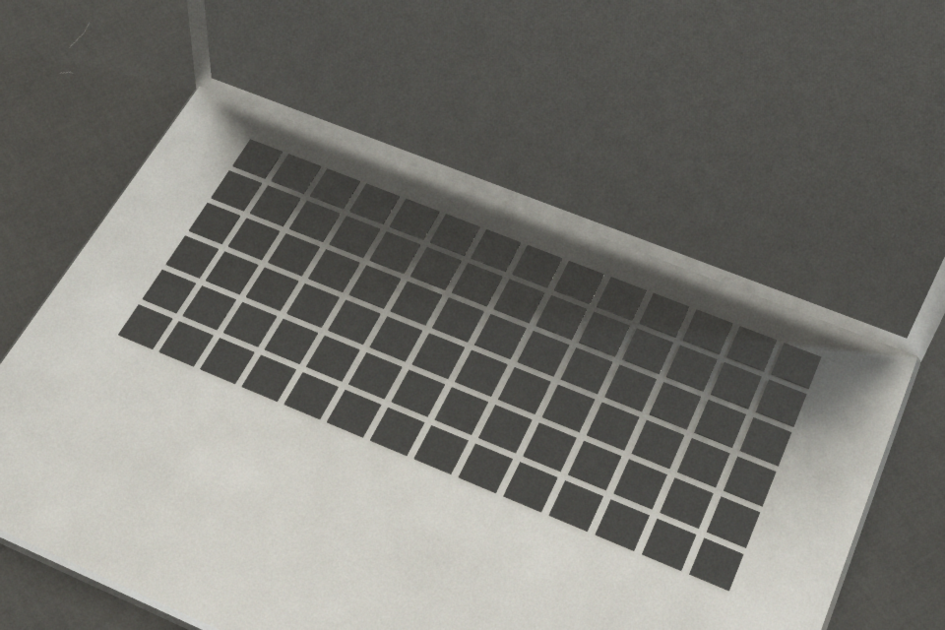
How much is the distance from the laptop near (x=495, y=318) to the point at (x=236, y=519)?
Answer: Around 13.4 centimetres.
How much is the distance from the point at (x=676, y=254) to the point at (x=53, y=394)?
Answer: Around 26.0 centimetres.
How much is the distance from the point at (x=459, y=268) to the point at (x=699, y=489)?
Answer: Around 13.8 centimetres.
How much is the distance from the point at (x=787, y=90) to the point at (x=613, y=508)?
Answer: Around 16.9 centimetres.
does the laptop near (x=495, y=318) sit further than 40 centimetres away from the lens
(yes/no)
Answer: Yes
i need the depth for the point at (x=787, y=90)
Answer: The depth is 57.2 centimetres.
